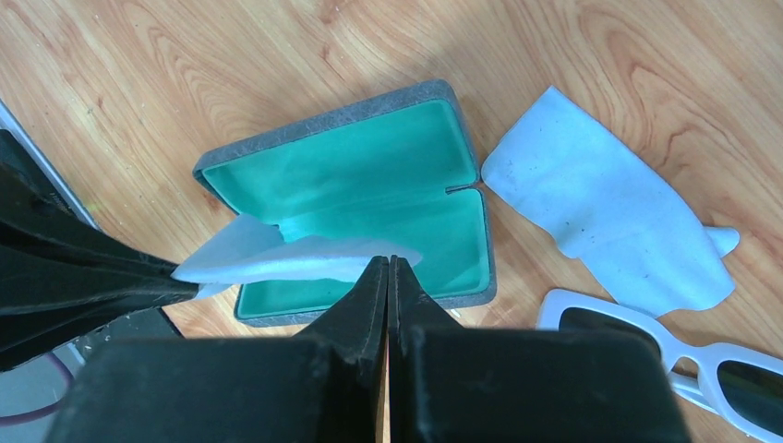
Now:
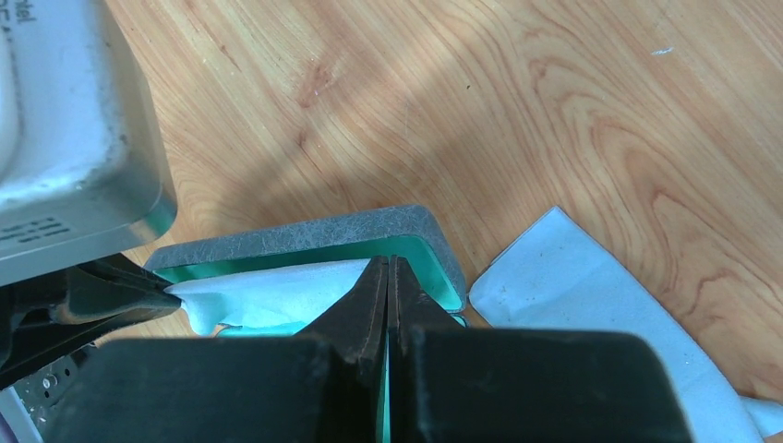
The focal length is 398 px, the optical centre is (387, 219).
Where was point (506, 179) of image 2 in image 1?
[508, 68]
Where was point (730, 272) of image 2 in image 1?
[693, 126]
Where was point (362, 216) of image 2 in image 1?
[394, 92]
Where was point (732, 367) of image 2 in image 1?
[696, 205]
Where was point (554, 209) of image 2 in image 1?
[550, 89]
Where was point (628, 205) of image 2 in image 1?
[611, 79]
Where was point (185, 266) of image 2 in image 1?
[236, 159]
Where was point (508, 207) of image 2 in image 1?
[511, 92]
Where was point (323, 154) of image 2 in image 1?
[346, 64]
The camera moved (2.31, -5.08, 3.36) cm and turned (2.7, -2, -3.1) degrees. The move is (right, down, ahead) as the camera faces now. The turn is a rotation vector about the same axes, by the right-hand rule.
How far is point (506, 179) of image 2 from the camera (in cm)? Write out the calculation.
Match in image 1: (508, 68)
Lens distortion: small
Corrected for the turn = (508, 68) rotated by (-2.7, 2, 3.1) degrees = (529, 95)
Shift in y = 95 − 179 = -84 px
Pixels from centre = 95 − 219 = -124 px
Depth = (focal length × move down − pixels from centre × move ahead) / shift = (398 × (-5.08) − (-124) × 3.36) / (-84) = (-2021.84 − (-416.64)) / (-84) = -1605.2 / (-84) = 19.1 cm
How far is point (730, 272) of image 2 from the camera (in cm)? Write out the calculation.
Match in image 1: (693, 126)
Lens distortion: small
Corrected for the turn = (693, 126) rotated by (-2.7, 2, 3.1) degrees = (717, 161)
Shift in y = 161 − 272 = -111 px
Pixels from centre = 161 − 219 = -58 px
Depth = (focal length × move down − pixels from centre × move ahead) / shift = (398 × (-5.08) − (-58) × 3.36) / (-111) = (-2021.84 − (-194.88)) / (-111) = -1826.96 / (-111) = 16.5 cm
